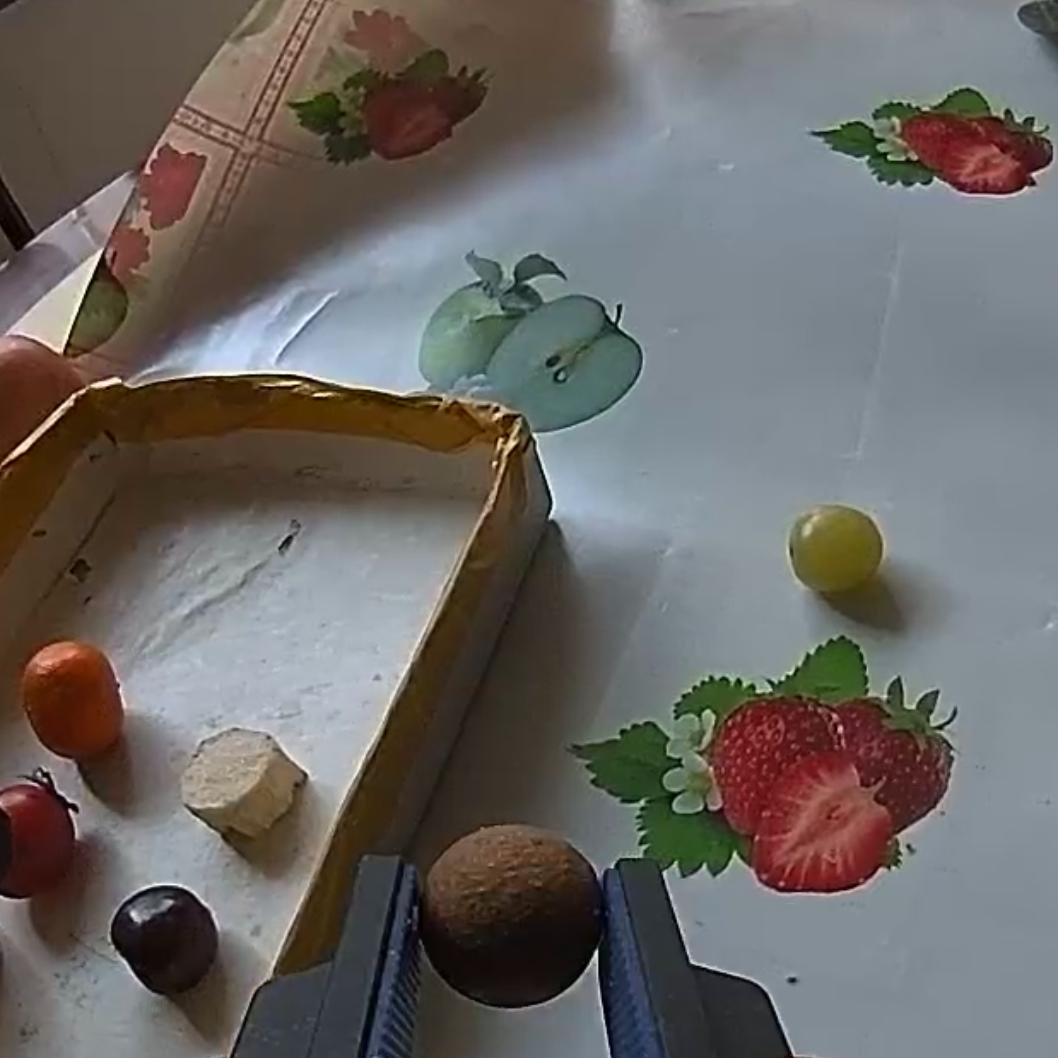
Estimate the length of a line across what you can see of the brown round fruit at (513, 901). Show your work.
Real span ~ 2.1 cm
Edges: (513, 824), (513, 1009)
Span in pixels = 1009 - 824 = 185 px
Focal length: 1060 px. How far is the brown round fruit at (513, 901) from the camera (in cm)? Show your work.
Distance from the camera = focal length * real span / span in pixels = 1060 * 2.1 / 185 = 12.0 cm
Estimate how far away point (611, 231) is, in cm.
38.6
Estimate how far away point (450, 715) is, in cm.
27.5
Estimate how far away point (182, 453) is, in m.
0.376
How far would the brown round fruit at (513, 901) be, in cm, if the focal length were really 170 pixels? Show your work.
Distance from the camera = focal length * real span / span in pixels = 170 * 2.1 / 185 = 1.9 cm
